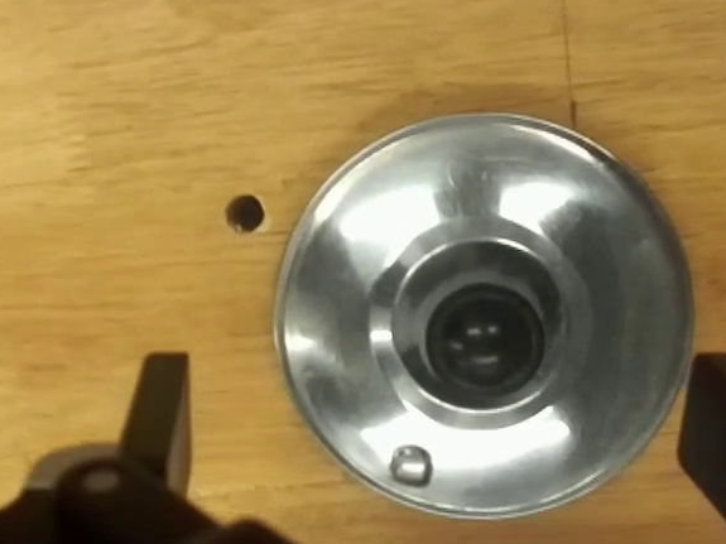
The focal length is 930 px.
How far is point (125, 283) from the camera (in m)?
0.24
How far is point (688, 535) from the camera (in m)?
0.22
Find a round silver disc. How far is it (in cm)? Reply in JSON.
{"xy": [485, 289], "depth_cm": 19.7}
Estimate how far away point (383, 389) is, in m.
0.21
